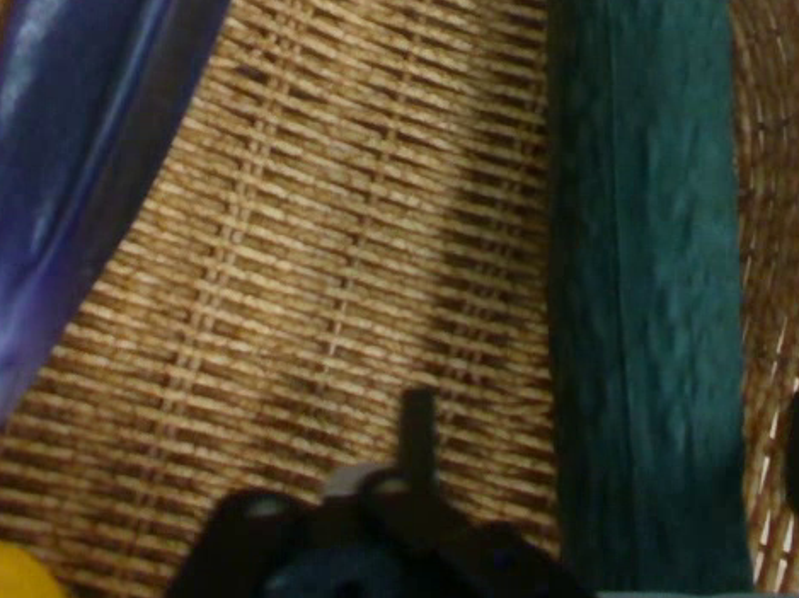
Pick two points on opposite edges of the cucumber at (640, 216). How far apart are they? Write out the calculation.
Actual size ≈ 3.6 cm
Endpoints: (551, 220), (736, 213)
Size in the image = √((736 - 551)² + (220 - 213)²) = 185 px
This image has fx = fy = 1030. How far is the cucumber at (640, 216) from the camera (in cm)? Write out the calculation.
Depth = focal length × actual size / size in the image = 1030 × 3.6 / 185 = 20.0 cm
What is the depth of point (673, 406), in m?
0.189
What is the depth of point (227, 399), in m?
0.233
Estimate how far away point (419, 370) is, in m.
0.236
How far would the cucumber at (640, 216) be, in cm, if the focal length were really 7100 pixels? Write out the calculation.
Depth = focal length × actual size / size in the image = 7100 × 3.6 / 185 = 138.2 cm
